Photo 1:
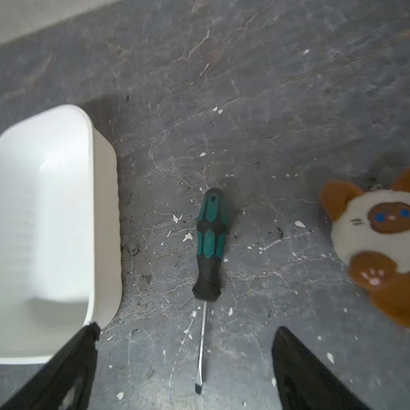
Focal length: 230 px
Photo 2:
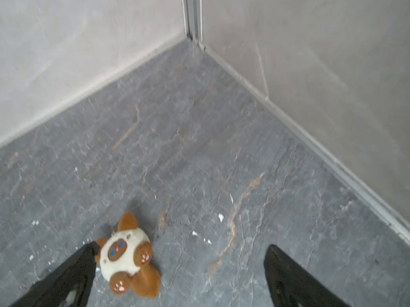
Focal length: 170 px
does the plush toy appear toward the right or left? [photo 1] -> right
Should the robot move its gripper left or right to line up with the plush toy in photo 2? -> left
